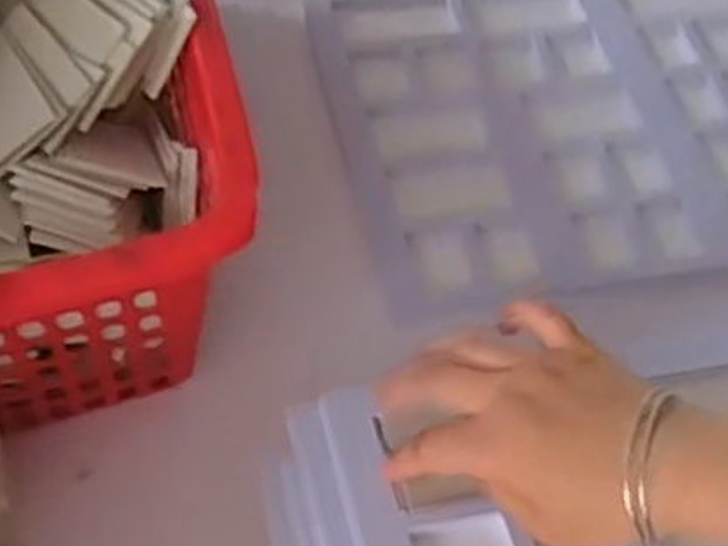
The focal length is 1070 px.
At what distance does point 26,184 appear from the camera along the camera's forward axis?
0.567m

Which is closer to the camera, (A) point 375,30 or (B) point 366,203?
(B) point 366,203

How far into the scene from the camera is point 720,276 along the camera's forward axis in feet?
2.333

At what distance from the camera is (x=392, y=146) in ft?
2.660

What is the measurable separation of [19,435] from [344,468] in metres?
0.220

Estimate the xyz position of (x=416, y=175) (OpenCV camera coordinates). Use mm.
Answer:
(39, -70, 795)

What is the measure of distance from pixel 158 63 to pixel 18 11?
0.094m

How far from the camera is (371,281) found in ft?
2.446

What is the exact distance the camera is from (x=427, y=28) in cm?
89.9

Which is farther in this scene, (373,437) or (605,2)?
(605,2)

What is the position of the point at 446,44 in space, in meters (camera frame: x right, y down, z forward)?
(0.067, -0.186, 0.896)

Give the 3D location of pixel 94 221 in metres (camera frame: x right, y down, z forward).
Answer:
(-0.141, -0.027, 0.568)

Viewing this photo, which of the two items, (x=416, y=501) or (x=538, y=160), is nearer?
(x=416, y=501)

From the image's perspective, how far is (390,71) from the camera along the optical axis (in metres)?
0.875

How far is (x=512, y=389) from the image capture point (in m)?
0.441

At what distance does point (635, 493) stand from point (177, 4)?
1.219 feet

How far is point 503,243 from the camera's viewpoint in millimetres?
763

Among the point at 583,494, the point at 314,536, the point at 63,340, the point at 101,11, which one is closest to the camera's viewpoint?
the point at 583,494

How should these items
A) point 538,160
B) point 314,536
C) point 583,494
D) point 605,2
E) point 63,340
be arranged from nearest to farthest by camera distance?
point 583,494, point 314,536, point 63,340, point 538,160, point 605,2

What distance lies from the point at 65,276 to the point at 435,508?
20.1cm

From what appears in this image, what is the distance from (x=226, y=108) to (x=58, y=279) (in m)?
0.138

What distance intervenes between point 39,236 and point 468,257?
30.5 centimetres

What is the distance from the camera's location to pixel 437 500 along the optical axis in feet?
1.644
